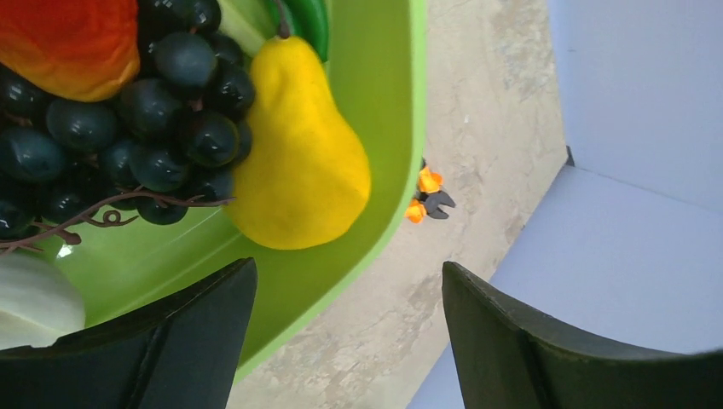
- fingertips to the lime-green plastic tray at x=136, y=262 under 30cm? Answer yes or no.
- yes
